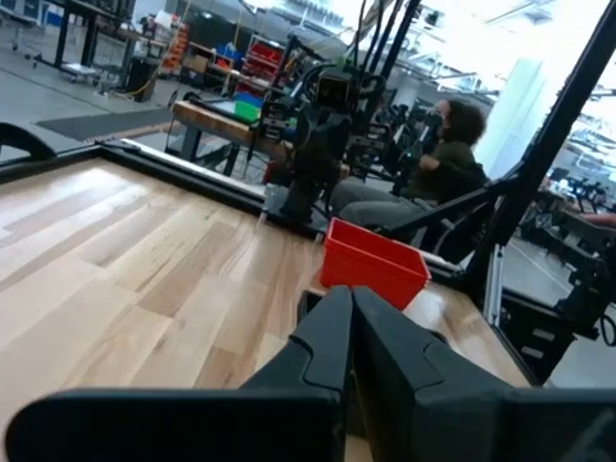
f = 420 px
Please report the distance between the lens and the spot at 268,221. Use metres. I'd estimate 0.753 m.
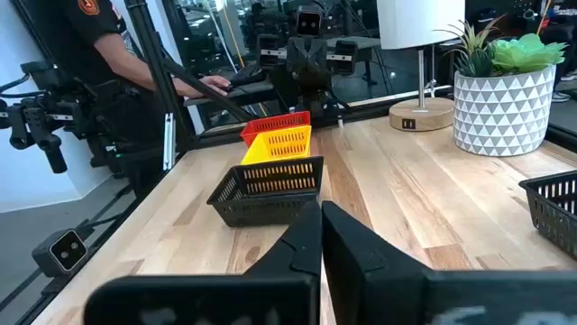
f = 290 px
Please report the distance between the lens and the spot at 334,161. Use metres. I'd estimate 0.568 m.
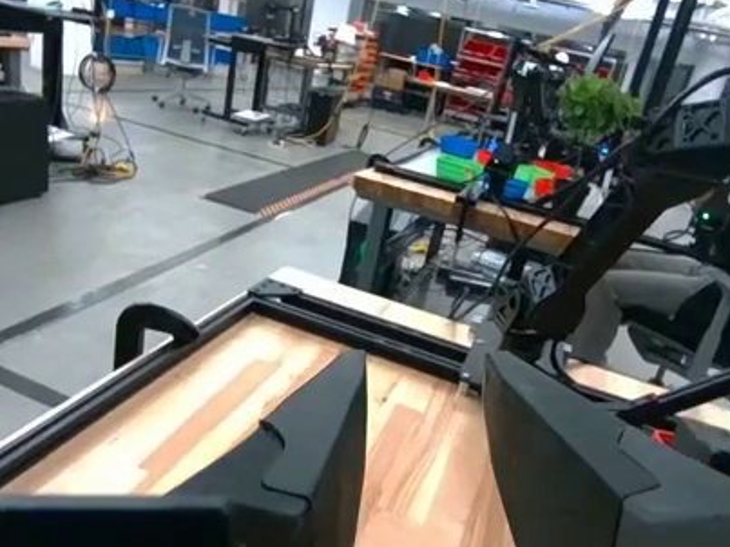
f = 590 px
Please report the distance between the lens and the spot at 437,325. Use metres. I'd estimate 0.874 m.
